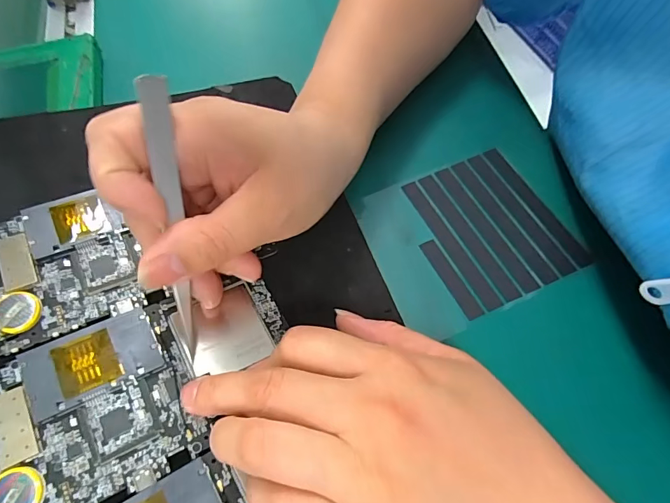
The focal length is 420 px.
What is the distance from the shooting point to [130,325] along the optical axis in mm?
190

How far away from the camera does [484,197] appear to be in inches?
10.92

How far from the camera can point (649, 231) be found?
0.210m

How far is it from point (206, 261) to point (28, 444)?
107mm

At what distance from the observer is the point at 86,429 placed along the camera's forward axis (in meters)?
0.166

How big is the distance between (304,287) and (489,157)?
15.3 centimetres

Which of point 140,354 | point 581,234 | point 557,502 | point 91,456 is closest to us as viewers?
point 557,502

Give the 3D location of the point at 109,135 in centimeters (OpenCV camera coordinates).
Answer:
(-8.0, -4.1, 14.0)

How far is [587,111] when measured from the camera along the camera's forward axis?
25.5 cm

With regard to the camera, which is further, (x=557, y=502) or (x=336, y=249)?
(x=336, y=249)

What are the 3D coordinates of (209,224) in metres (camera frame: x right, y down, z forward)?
(-0.049, -0.010, 0.157)

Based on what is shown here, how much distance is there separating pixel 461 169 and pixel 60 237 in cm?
24.0

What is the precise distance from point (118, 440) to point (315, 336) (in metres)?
0.096

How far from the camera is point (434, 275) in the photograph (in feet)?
0.821

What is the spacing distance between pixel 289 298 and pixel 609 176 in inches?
6.99

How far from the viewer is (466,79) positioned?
0.305 metres

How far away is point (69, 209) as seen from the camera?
21.0 centimetres

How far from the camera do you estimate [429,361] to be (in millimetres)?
166

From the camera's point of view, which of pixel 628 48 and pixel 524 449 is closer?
pixel 524 449

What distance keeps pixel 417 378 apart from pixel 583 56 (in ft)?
0.702

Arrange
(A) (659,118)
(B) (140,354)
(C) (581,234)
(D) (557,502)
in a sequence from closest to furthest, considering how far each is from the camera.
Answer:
1. (D) (557,502)
2. (B) (140,354)
3. (A) (659,118)
4. (C) (581,234)

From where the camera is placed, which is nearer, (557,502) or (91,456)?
(557,502)

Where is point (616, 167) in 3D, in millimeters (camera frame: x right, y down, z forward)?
(142, -42, 236)
